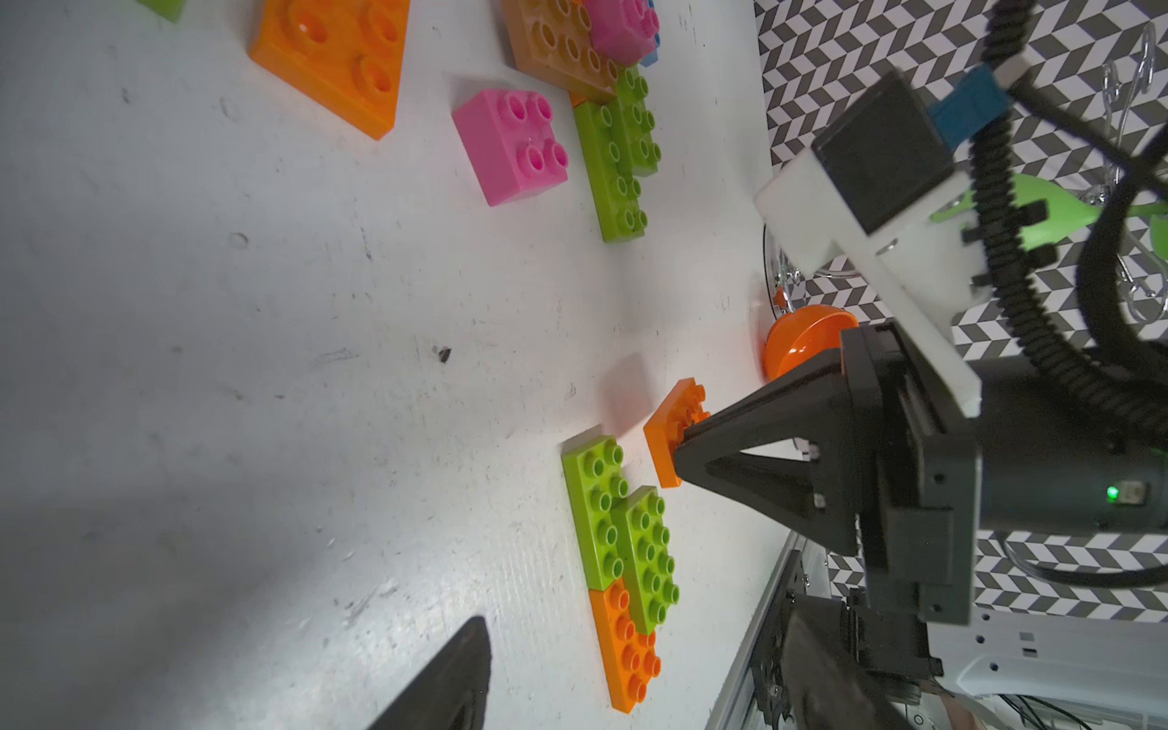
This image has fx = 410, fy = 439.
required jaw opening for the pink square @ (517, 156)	1.4 inches
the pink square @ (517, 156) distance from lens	6.0 inches
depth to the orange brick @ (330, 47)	4.3 inches
